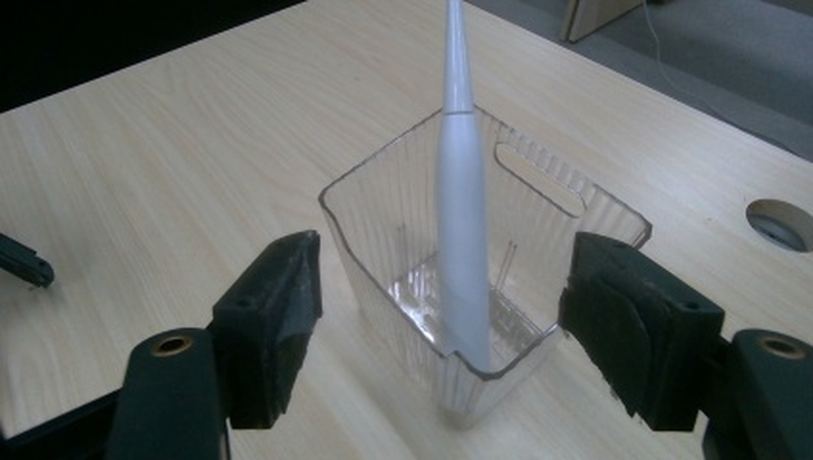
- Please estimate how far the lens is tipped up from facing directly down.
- 37°.
